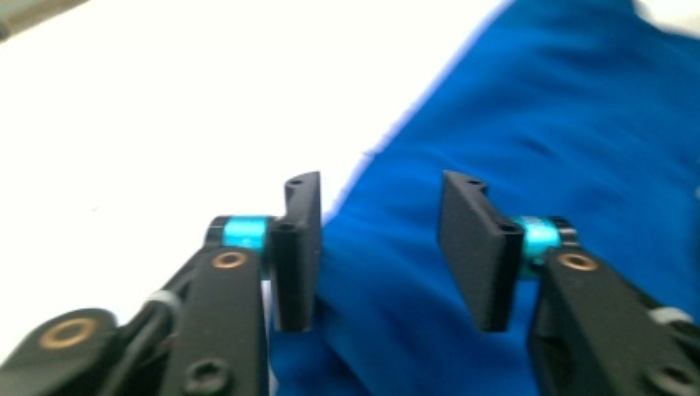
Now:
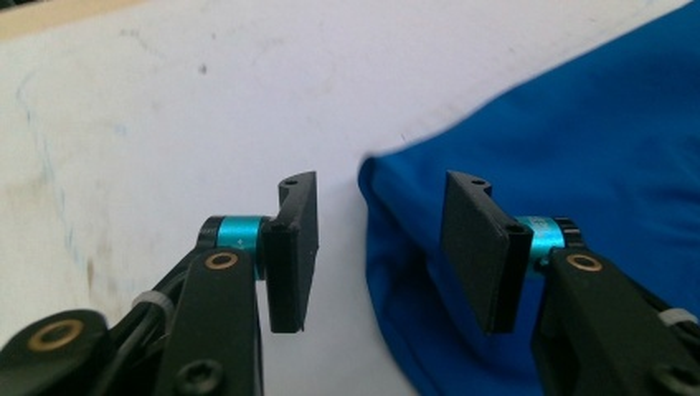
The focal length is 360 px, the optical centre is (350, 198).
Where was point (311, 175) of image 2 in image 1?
on the gripper
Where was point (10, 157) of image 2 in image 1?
out of view
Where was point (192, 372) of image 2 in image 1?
on the gripper
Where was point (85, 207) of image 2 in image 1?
out of view
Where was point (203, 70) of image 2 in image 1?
out of view
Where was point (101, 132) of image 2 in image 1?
out of view
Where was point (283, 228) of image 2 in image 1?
on the gripper
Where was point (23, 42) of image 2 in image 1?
out of view
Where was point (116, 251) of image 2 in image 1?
out of view
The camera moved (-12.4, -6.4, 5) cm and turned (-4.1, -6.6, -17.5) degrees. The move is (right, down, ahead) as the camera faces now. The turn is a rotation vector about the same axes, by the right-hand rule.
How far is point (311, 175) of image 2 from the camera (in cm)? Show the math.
Match in image 1: it moves with the camera, so can't triangulate
Depth by eye: about 11.3 cm
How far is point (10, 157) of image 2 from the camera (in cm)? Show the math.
Match in image 1: out of view, so can't triangulate
Depth by eye: about 17.4 cm
